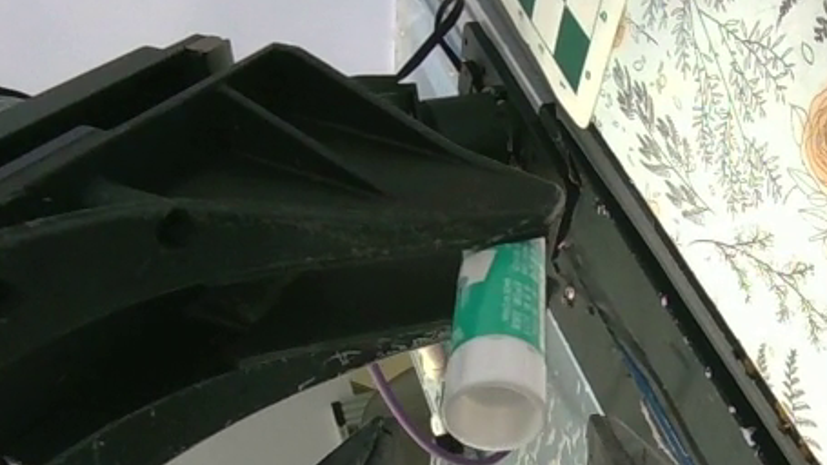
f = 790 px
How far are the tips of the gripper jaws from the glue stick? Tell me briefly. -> approx 1.4 cm
